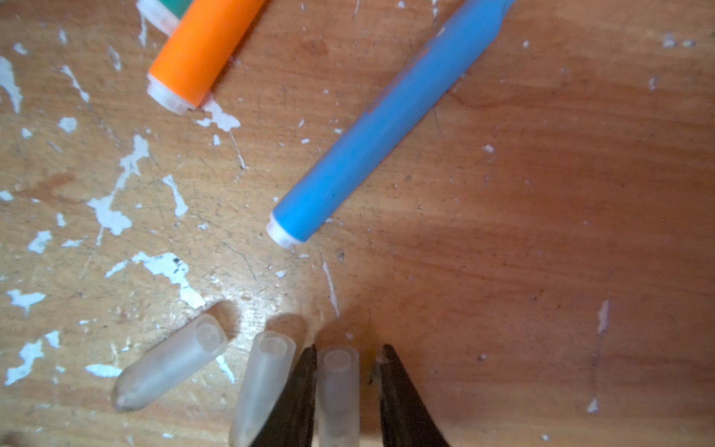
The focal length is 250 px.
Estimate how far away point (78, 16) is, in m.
0.091
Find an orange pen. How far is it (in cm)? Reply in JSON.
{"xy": [184, 70], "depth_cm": 8.0}
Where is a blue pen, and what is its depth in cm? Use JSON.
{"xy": [467, 33], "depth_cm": 7.7}
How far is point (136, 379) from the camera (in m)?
0.086
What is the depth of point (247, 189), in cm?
9.4
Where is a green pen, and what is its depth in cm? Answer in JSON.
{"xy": [167, 19], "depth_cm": 8.1}
